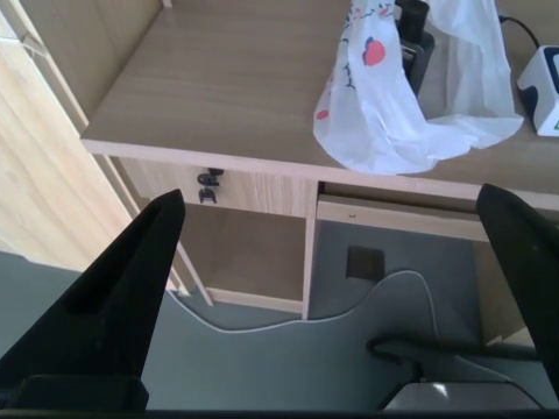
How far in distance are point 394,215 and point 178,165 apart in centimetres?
32.1

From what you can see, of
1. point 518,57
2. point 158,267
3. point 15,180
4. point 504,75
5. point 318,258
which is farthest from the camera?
point 318,258

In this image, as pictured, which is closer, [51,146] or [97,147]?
[97,147]

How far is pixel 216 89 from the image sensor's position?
574 millimetres

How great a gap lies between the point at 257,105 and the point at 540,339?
1.649 ft

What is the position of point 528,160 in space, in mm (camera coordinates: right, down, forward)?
(322, -64, 493)

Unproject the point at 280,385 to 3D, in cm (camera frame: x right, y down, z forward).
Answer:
(0.0, 45.9, 99.8)

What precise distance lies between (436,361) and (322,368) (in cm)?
30.7

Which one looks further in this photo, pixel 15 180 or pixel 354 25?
pixel 15 180

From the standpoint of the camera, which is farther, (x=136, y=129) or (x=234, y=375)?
(x=234, y=375)

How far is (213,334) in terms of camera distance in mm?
1083

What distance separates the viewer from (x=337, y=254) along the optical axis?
3.962 feet

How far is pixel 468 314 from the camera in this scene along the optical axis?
1.08m

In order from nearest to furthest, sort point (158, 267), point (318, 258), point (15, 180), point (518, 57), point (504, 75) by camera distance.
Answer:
1. point (158, 267)
2. point (504, 75)
3. point (518, 57)
4. point (15, 180)
5. point (318, 258)

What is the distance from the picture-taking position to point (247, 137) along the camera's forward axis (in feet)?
1.69

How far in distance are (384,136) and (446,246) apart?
934mm

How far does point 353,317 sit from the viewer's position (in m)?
1.09

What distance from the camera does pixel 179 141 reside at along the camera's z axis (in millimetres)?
513

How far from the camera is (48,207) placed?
0.81m

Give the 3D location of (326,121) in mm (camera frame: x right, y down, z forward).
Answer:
(57, -107, 475)

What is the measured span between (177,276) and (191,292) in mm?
128

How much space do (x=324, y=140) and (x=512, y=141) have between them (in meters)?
0.27

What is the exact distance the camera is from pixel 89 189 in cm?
71.1
